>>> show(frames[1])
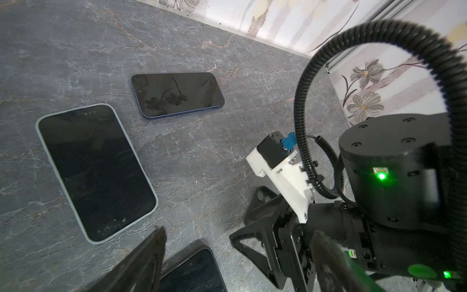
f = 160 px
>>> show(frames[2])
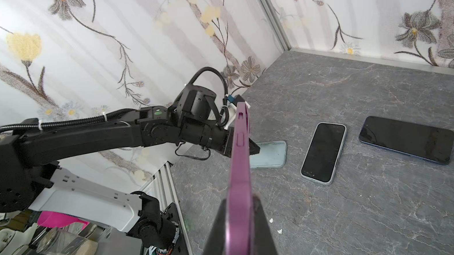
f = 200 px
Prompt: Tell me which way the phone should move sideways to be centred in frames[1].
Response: right

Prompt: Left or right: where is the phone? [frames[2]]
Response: right

